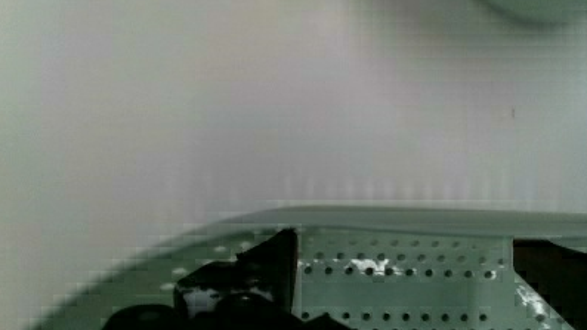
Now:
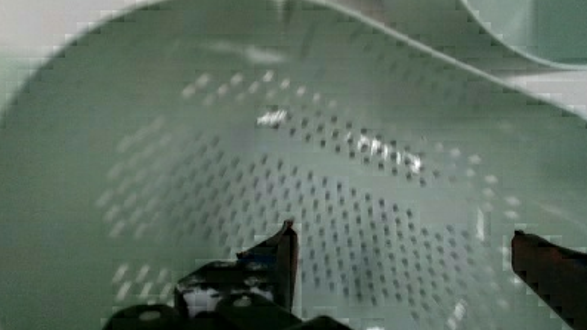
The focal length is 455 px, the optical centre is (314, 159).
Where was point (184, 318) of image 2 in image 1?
on the gripper
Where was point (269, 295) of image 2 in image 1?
on the gripper
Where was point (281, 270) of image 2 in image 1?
on the gripper
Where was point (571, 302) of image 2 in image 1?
on the gripper
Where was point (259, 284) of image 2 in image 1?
on the gripper
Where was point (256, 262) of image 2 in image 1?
on the gripper
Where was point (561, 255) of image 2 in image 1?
on the gripper
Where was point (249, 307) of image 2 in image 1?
on the gripper
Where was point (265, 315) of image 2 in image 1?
on the gripper
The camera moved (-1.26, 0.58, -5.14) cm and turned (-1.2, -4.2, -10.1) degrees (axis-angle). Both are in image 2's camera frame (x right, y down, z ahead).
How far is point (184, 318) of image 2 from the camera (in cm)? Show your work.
Same point in image 1: it moves with the camera, so can't triangulate
Depth ≈ 9.9 cm
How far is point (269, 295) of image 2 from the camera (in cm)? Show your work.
Same point in image 1: it moves with the camera, so can't triangulate
Depth ≈ 10.8 cm
